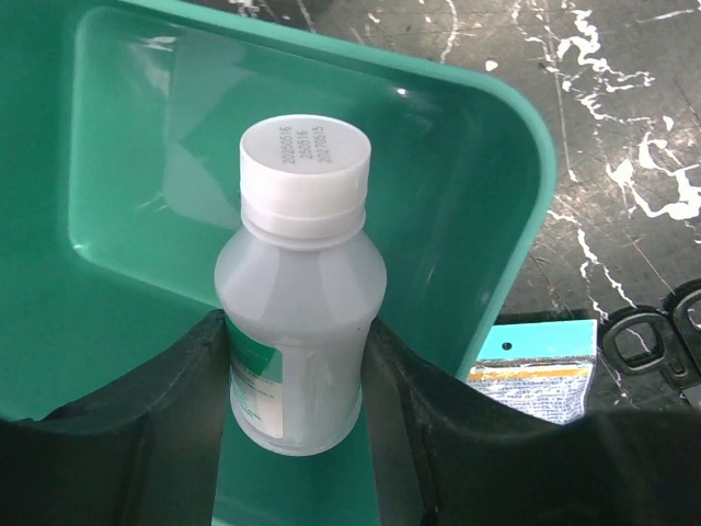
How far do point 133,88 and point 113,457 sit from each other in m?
0.230

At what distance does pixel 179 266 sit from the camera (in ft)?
0.871

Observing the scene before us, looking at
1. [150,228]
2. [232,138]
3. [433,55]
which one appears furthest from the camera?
[150,228]

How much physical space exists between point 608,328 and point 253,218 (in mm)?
205

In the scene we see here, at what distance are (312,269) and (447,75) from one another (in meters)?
0.049

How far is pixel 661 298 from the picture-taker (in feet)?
0.766

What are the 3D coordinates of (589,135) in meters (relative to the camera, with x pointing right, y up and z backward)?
(0.102, 0.055, -0.214)

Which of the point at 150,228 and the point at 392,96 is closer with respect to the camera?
the point at 392,96

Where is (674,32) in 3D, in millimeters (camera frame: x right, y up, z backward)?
(126, 90, -197)

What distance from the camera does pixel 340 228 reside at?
0.103 m

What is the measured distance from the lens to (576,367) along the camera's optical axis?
0.244 metres

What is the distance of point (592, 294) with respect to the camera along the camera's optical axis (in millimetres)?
237

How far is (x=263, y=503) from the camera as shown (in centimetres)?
18.5

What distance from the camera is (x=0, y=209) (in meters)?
0.217

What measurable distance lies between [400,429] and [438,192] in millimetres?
158

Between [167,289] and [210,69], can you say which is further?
[167,289]

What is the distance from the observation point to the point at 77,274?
261mm

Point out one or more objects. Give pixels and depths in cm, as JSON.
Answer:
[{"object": "open medicine kit", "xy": [11, 220], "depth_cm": 22.5}, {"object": "bottle", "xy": [300, 274], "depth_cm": 10.5}]
